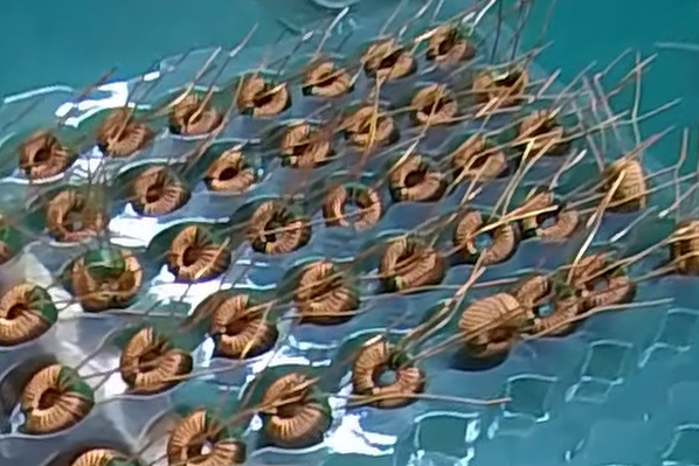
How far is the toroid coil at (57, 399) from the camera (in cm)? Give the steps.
Endpoints: (19, 400), (94, 400)
Physical size ≈ 2.3 cm
Size in pixels = 94 - 19 = 75 px
Focal length ≈ 880 px
Distance = focal length × physical size / size in pixels = 880 × 2.3 / 75 = 27.0 cm
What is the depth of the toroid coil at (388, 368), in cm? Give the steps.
Endpoints: (350, 375), (424, 375)
Physical size ≈ 2.3 cm
Size in pixels = 424 - 350 = 74 px
Distance = focal length × physical size / size in pixels = 880 × 2.3 / 74 = 27.4 cm
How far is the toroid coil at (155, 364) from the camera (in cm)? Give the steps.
Endpoints: (118, 361), (192, 361)
Physical size ≈ 2.3 cm
Size in pixels = 192 - 118 = 74 px
Distance = focal length × physical size / size in pixels = 880 × 2.3 / 74 = 27.4 cm
